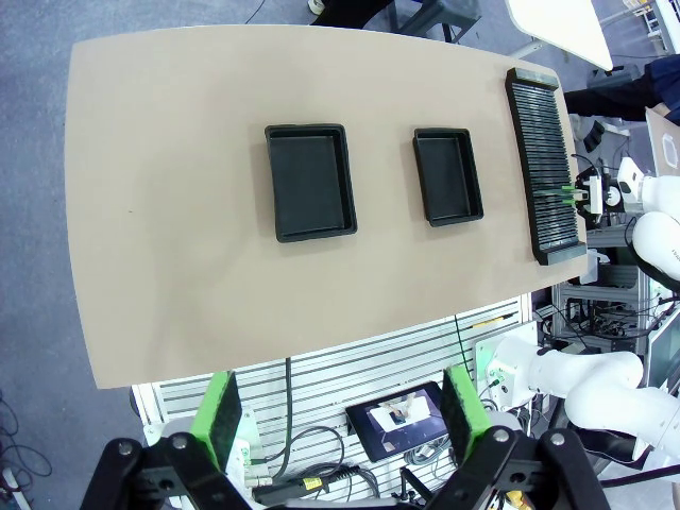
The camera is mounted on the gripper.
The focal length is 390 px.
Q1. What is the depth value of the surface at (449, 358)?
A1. About 926 millimetres.

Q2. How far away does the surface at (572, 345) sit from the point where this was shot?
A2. About 2067 millimetres.

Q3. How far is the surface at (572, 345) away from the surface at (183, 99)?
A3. About 2429 millimetres.

